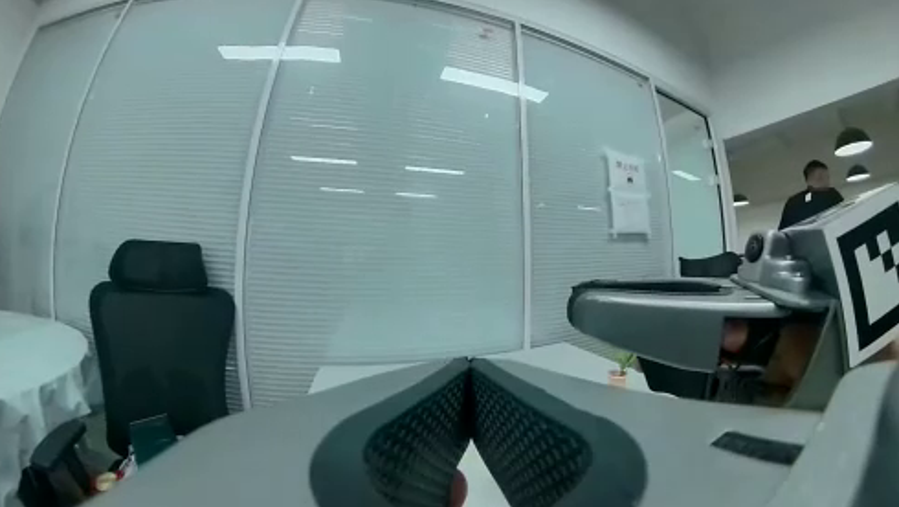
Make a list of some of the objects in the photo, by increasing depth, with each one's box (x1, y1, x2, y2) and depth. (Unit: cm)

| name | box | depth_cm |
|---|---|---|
| black office chair | [679, 252, 741, 279] | 112.9 |
| white paper sheet | [609, 189, 651, 235] | 142.7 |

